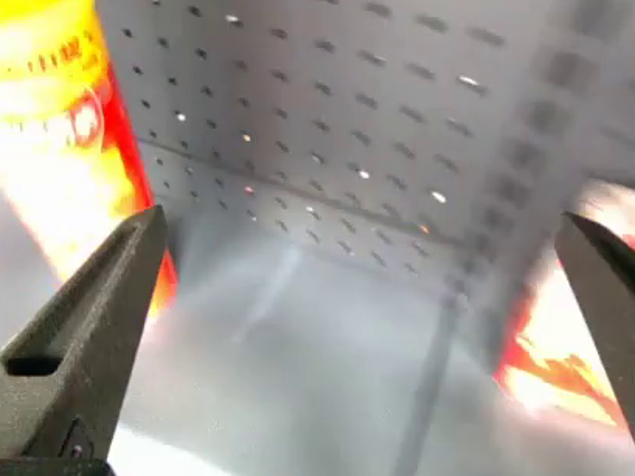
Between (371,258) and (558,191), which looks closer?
(558,191)

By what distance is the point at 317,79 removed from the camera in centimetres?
27.9

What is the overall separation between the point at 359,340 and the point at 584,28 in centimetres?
23.7

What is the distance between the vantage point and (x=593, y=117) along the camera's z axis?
8.88 inches

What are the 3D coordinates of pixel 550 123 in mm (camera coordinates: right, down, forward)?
(110, -55, 238)

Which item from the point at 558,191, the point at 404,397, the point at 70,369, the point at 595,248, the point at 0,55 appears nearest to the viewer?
the point at 70,369

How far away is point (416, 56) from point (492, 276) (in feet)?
0.527

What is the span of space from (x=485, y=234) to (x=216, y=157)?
0.635 ft

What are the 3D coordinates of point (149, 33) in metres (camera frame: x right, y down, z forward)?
(-0.101, -0.123, 0.307)

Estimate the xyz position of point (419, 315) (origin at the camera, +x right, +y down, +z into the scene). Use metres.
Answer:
(0.075, 0.056, 0.369)

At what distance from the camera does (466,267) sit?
1.115 ft

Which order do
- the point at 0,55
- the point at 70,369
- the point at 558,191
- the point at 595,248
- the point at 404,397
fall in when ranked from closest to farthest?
the point at 70,369
the point at 595,248
the point at 0,55
the point at 558,191
the point at 404,397

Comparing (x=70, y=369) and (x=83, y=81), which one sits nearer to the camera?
(x=70, y=369)

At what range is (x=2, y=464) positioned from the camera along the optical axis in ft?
0.201

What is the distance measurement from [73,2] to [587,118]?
0.220 m

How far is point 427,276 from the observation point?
1.198ft

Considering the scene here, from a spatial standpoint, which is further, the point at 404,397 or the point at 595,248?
the point at 404,397

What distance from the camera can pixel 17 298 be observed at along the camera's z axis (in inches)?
14.76

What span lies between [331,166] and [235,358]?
14.5cm

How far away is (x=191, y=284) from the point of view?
384 mm

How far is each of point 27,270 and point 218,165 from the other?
16.9 centimetres

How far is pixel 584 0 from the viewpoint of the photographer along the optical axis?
7.62 inches

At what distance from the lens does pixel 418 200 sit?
1.026ft
